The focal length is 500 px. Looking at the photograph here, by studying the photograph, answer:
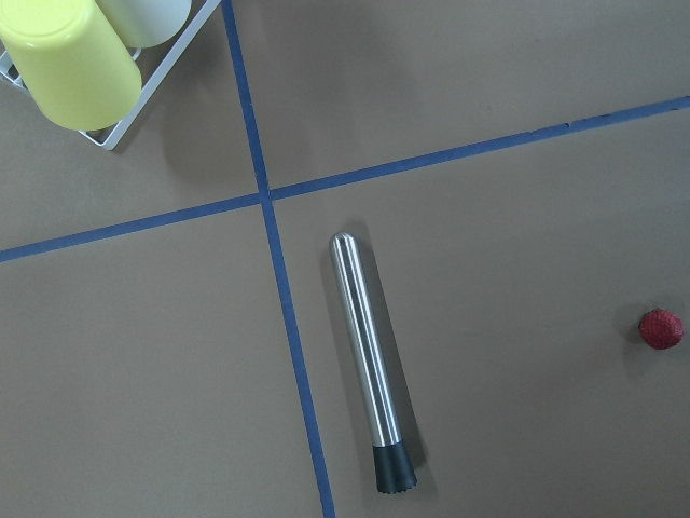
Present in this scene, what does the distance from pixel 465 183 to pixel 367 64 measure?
0.446 feet

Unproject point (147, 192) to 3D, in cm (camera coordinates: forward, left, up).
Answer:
(44.3, 17.5, 6.1)

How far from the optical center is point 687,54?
42.2cm

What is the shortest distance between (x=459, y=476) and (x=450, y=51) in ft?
1.18

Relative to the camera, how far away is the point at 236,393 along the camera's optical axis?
0.42 metres

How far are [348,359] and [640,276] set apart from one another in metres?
0.25

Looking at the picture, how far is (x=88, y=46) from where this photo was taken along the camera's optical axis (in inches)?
12.28

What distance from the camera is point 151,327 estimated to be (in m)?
0.43

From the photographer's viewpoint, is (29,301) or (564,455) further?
(29,301)

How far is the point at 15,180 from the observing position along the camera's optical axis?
0.45 meters

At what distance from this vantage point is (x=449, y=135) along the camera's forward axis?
1.411 ft

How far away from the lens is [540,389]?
409 mm

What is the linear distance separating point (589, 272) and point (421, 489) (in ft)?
0.74

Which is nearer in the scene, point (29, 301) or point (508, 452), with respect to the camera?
point (508, 452)

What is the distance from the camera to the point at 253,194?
43.7 cm

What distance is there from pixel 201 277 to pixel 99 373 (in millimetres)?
121

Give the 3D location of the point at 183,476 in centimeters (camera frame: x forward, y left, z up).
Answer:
(42.2, 13.6, -18.1)

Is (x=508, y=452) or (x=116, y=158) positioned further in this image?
(x=116, y=158)

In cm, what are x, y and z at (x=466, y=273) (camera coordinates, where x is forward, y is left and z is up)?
(42.0, -10.1, -1.0)

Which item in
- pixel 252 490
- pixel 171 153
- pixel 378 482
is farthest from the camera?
pixel 171 153

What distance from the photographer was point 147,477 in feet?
1.39

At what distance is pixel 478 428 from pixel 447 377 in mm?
48

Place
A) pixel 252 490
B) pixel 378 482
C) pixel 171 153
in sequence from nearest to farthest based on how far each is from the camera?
1. pixel 378 482
2. pixel 252 490
3. pixel 171 153
